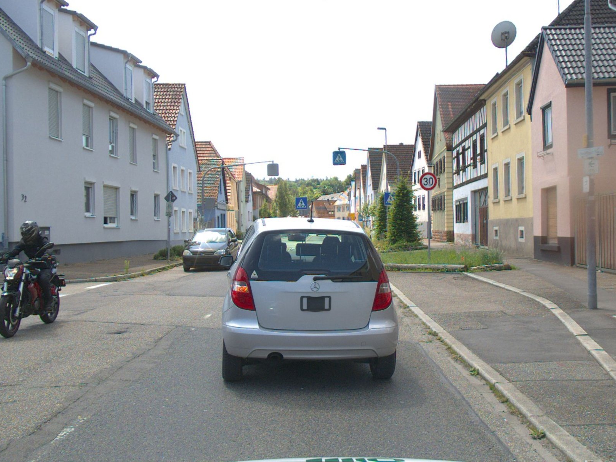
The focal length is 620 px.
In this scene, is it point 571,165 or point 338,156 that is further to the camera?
point 338,156

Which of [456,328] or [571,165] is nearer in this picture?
[456,328]

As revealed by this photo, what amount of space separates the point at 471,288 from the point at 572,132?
703 cm

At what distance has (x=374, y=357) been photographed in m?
6.01

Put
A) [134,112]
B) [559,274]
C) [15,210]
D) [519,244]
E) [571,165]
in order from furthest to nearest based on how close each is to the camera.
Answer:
[134,112] → [519,244] → [15,210] → [571,165] → [559,274]

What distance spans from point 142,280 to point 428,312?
9.65 meters

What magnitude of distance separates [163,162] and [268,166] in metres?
11.4

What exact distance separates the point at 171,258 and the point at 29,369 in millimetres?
21335

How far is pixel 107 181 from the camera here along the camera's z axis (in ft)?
88.3

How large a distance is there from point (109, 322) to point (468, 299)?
683 cm

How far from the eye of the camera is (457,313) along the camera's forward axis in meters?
10.6

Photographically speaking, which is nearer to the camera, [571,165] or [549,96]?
[571,165]

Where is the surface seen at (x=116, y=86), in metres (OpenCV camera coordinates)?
(-9.11, -6.58, 29.77)

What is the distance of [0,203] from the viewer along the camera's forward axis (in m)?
19.8

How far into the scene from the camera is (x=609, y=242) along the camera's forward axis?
51.6ft

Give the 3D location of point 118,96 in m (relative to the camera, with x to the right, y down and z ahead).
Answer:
(-8.66, -5.84, 28.58)

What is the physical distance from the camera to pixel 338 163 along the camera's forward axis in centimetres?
3946

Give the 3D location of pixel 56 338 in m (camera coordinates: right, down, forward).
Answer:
(-3.43, 1.39, 8.54)

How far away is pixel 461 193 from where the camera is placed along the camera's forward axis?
37109mm

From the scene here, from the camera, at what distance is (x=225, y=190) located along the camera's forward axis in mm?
55171

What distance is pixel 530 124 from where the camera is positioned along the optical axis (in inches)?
900

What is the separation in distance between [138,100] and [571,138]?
2225cm

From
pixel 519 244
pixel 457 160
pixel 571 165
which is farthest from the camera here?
pixel 457 160
